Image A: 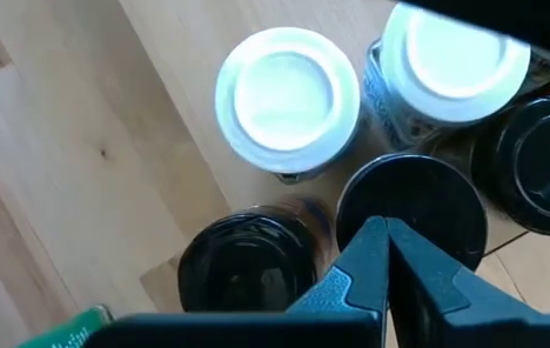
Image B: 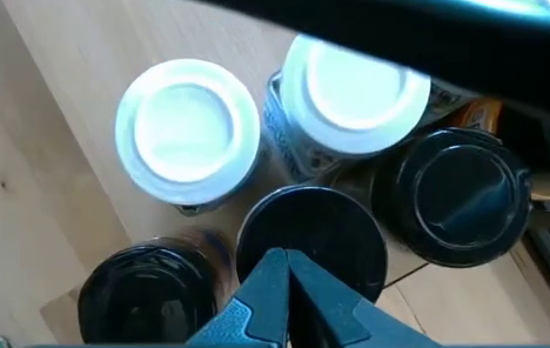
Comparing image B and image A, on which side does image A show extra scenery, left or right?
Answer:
Left
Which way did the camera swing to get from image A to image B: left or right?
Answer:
Right
